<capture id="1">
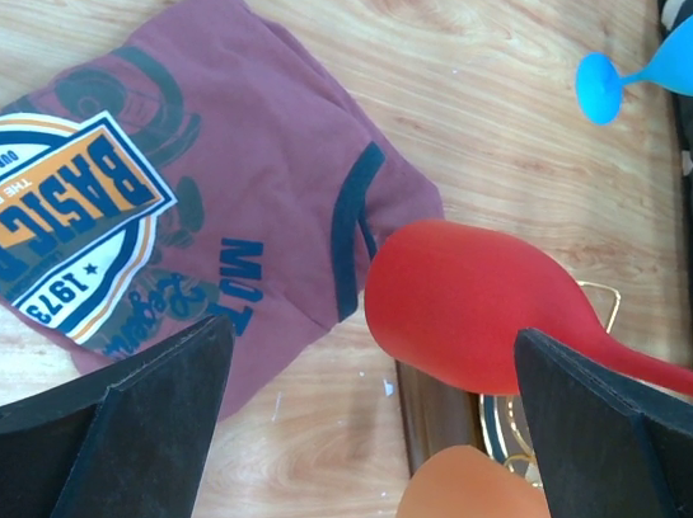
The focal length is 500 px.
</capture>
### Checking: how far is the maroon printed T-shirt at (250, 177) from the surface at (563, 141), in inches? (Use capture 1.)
13.4 inches

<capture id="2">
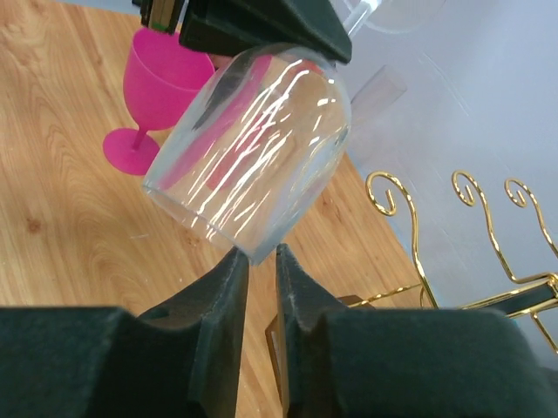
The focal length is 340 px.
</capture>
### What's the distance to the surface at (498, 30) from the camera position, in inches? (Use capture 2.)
20.6 inches

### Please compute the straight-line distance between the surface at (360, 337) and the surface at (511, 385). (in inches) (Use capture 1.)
7.8 inches

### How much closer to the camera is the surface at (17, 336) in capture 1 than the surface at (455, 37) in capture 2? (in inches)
10.9 inches

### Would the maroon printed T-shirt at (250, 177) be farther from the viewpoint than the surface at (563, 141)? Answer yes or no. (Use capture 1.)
no

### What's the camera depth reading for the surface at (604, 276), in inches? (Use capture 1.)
20.7 inches

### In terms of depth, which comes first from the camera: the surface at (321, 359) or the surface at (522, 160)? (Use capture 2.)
the surface at (321, 359)

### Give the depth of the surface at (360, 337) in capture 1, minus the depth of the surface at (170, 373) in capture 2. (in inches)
13.3 inches

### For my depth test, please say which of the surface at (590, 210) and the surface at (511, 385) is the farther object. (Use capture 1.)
the surface at (590, 210)

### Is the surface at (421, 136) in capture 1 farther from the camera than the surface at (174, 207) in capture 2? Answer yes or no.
yes

